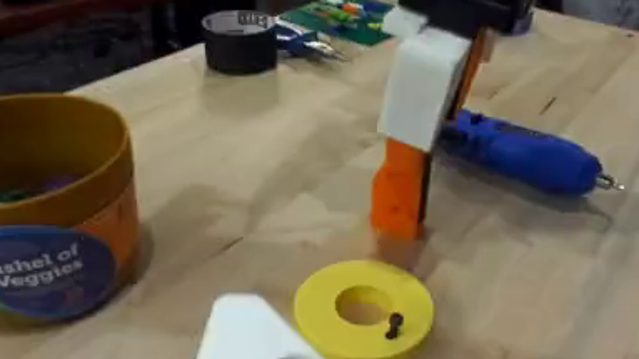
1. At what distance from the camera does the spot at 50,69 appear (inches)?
133.8
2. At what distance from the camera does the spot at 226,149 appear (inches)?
23.2
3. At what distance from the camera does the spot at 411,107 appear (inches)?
13.2
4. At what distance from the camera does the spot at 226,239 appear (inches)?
18.5
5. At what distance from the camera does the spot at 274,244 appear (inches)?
18.2
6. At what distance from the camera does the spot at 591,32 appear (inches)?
34.7
